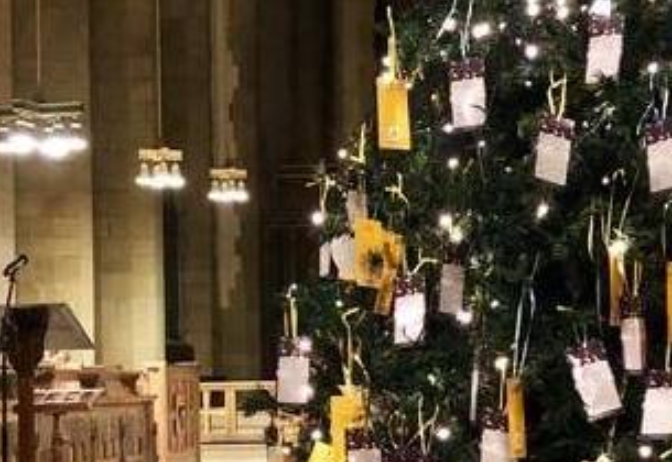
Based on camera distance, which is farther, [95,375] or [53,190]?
[53,190]

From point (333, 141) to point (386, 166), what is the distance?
857 inches

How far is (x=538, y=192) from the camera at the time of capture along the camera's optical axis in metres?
2.86

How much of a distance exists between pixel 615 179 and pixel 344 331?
23.9 inches

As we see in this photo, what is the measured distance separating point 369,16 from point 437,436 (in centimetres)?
2097

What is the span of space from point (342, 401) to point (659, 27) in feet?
2.91

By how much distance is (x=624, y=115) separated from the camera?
9.28ft

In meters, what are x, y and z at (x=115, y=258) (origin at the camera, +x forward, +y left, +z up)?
(19.57, 2.69, -0.34)

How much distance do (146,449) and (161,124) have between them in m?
10.8

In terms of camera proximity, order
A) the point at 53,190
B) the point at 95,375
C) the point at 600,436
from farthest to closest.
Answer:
the point at 53,190 > the point at 95,375 > the point at 600,436

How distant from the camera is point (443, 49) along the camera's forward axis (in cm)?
303

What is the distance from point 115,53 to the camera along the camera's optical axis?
19.9m

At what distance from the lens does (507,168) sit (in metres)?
2.90

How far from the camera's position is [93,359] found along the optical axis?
17754 millimetres

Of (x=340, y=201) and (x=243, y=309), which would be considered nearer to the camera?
(x=340, y=201)

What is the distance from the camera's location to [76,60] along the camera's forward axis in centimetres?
1772

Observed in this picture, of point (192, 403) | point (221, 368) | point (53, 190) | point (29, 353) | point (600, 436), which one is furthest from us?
point (221, 368)

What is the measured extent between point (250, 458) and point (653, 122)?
45.8 feet

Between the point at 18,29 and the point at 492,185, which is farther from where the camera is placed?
the point at 18,29

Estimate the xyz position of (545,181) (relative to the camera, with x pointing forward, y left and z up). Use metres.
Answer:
(2.79, -0.37, 0.09)

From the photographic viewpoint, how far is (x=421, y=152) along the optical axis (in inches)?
118

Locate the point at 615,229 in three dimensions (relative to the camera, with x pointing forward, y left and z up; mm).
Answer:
(2770, -488, 2)

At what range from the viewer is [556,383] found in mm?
2835
